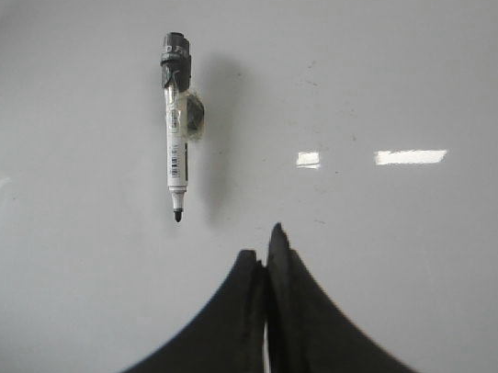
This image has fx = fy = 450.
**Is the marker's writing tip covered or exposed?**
The writing tip is exposed.

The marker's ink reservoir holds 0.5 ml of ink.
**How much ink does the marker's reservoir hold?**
0.5 ml

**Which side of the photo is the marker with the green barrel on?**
Left, but its barrel is white

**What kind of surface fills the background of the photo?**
It is a smooth, plain, pale grey or white surface.

**How far should I advance the hand so its fingertips are level with the board at (416, 62) in inches? Digits only.**
10.5

**State the lateral offset of the board at (416, 62) with respect to the gripper tips. (Unit: inches) Digits only. Use signs: + is right.**
+4.7

**How much reach is still needed along the approach axis to get level with the black-capped white marker at (175, 126) in inches? Digits only.**
9.0

